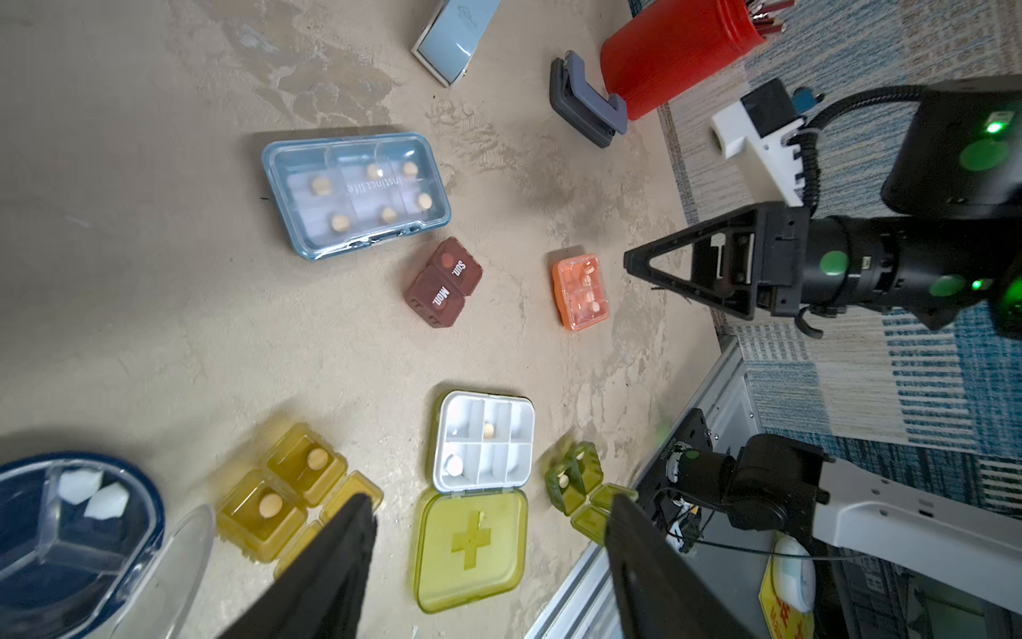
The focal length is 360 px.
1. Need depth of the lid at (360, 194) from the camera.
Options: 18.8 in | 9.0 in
9.0 in
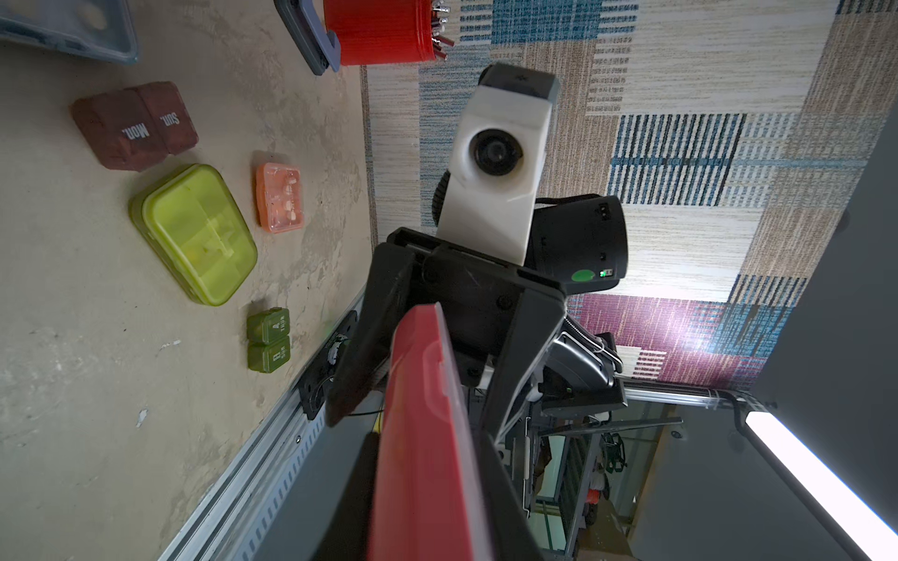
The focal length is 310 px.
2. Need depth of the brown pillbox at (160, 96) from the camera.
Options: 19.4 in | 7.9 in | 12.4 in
7.9 in
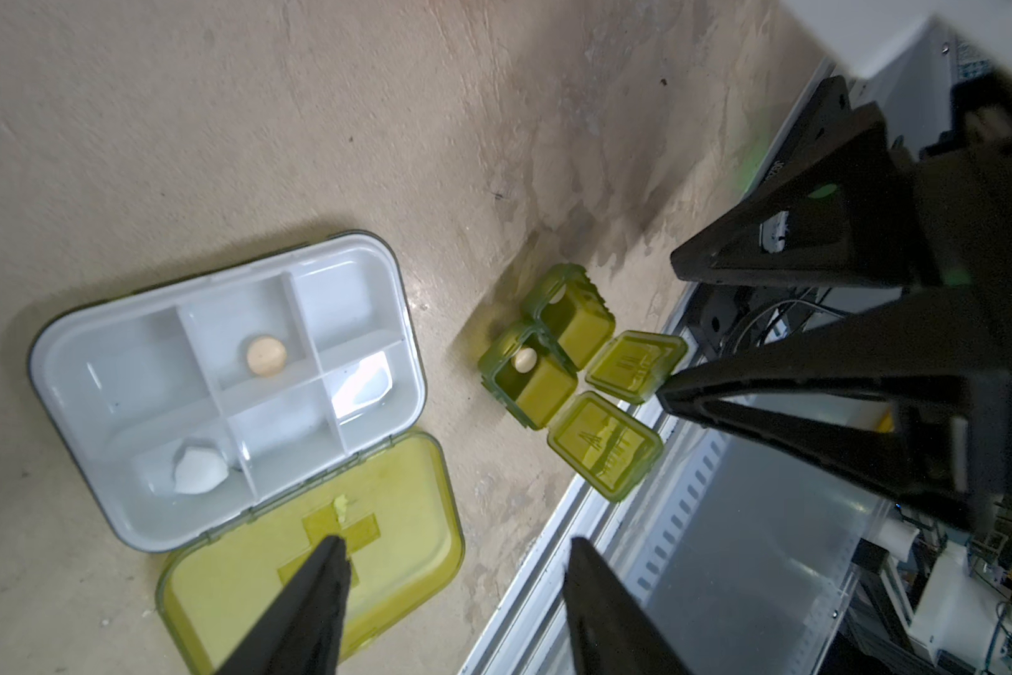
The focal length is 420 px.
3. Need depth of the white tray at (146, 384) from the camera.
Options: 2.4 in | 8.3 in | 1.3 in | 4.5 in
4.5 in
